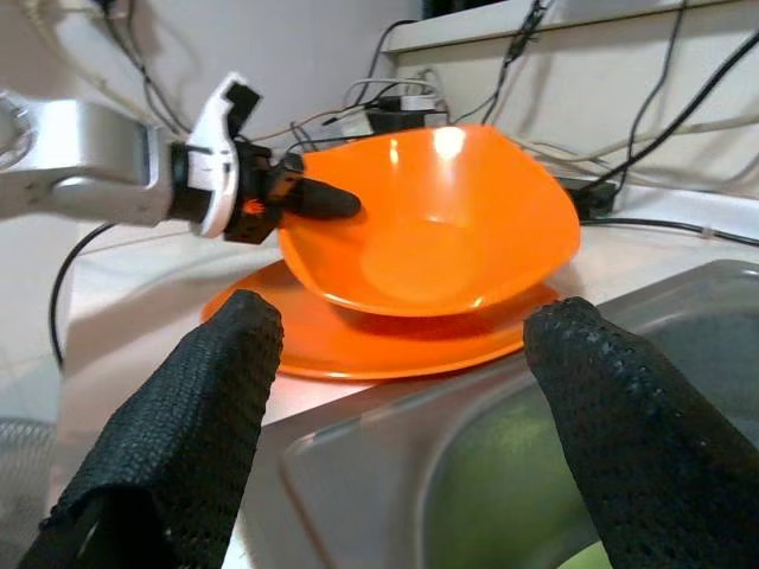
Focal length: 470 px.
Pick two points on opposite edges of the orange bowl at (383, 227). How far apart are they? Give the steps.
Actual size ≈ 18.7 cm
Edges: (280, 241), (571, 204)
Apparent size = √((571 - 280)² + (241 - 204)²) = 293 px
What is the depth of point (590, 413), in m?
0.08
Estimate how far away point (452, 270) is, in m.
0.33
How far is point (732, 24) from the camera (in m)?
0.42
